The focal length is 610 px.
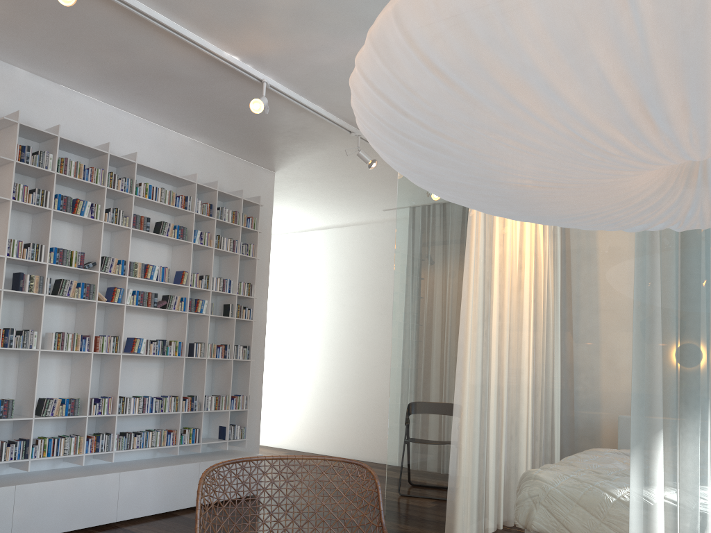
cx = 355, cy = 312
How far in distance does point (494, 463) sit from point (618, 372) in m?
0.65

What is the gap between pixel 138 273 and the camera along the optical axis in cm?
418

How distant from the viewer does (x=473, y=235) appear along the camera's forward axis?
9.27ft

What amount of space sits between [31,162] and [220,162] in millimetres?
1690

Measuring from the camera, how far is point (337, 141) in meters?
4.75

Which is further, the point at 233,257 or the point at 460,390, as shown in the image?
the point at 233,257

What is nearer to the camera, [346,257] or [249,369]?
[249,369]

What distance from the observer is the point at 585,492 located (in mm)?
2430

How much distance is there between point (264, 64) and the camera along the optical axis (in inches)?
141

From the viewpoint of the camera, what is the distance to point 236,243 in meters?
4.92

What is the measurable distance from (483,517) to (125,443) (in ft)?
8.25

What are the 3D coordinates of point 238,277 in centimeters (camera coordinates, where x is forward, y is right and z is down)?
(518, -99, -30)

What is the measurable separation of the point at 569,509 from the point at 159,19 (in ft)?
9.83

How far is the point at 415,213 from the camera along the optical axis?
3021 mm

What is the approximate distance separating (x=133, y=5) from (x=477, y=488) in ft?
9.16

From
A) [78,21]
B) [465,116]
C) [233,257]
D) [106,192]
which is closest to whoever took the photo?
[465,116]

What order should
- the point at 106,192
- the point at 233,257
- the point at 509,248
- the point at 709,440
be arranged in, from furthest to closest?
the point at 233,257
the point at 106,192
the point at 509,248
the point at 709,440

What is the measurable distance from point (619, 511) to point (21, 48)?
3.88 meters

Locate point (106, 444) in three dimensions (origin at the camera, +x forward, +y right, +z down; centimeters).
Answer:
(397, -161, 85)

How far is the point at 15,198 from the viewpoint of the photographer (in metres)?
3.54

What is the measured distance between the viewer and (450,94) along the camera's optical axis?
1.02m

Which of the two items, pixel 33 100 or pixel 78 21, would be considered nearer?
pixel 78 21

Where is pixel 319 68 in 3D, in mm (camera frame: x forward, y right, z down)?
(3597, -214, -1432)
